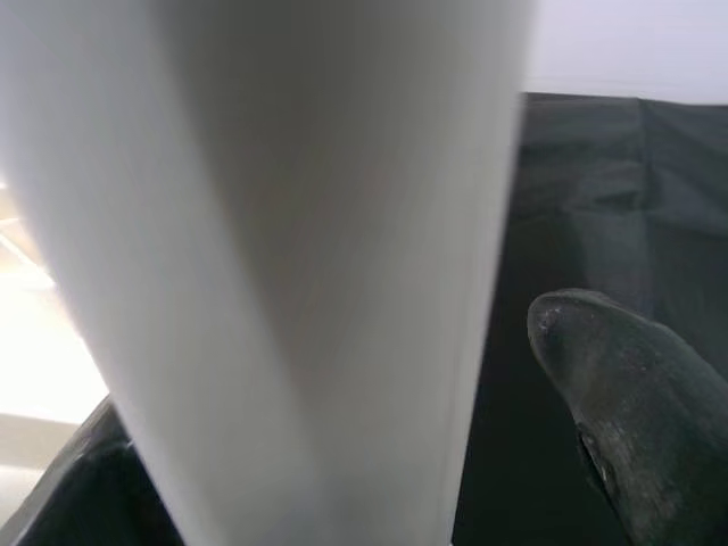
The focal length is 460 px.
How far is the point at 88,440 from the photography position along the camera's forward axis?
63 millimetres

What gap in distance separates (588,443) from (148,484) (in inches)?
2.63

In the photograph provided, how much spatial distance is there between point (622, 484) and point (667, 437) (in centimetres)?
1.1

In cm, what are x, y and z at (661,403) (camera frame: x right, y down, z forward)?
(4.2, 1.9, 6.3)

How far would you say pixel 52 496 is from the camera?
0.183 feet

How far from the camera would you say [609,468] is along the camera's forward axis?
0.225ft

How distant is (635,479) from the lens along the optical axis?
0.07 m

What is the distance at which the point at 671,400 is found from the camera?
0.207 feet

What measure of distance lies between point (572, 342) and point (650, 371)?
0.040 ft

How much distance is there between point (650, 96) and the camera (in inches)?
15.43

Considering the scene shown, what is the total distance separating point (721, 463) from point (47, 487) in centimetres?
8.2

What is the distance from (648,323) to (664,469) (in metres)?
0.03

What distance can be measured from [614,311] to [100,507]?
0.09m

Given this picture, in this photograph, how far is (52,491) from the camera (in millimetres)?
56

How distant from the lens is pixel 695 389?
6.3cm

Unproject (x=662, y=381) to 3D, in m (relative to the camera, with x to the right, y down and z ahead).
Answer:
(0.043, 0.016, 0.066)

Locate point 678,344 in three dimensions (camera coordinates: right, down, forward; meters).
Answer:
(0.054, 0.013, 0.078)

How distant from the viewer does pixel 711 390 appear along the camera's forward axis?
0.06m
